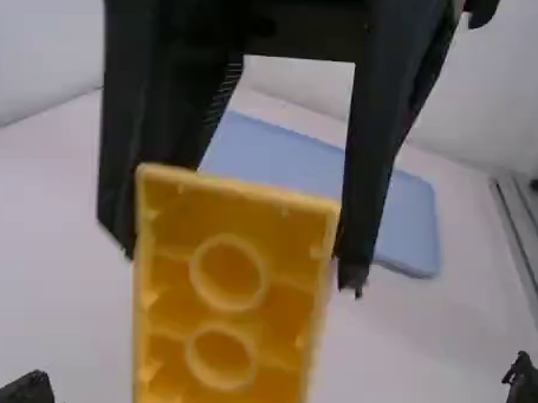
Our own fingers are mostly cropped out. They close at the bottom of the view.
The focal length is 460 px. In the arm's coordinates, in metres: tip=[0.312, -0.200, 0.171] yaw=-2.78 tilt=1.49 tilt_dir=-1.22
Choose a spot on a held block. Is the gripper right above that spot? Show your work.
Held block: pixel (227, 306)
Spot straight below the gripper: (282, 394)
Gap right in the picture ≈ -0.014 m
Gap up in the picture ≈ -0.002 m
Picture right, in the arm's axes = (cos(yaw), sin(yaw)) = (cos(-2.78), sin(-2.78)) = (-0.935, -0.354)
Picture up, in the arm's axes = (-sin(yaw), cos(yaw)) = (0.354, -0.935)
Move = gap right × picture right + gap up × picture up = -0.014 × (-0.935, -0.354) + (-0.002) × (0.354, -0.935) = (0.012, 0.007) m
Goal = tip + move = (0.312, -0.200) + (0.012, 0.007) = (0.324, -0.193) m
Length of the move = √(0.012² + 0.007²) = 0.014 m
Lined up (within 0.02 m)? 0.014 < 0.02, so yes
